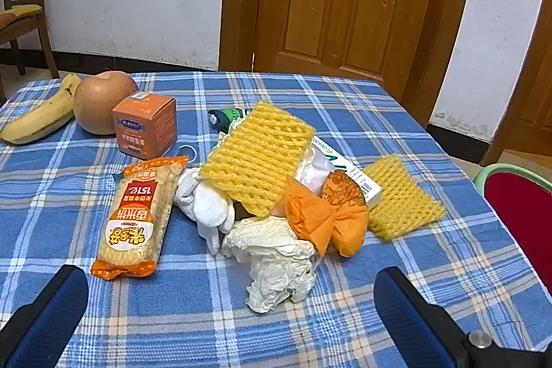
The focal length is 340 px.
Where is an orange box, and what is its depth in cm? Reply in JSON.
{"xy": [143, 117], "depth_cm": 28.4}
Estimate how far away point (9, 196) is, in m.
0.258
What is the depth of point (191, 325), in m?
0.191
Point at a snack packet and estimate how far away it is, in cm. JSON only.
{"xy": [134, 229], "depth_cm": 21.3}
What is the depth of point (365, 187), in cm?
25.5
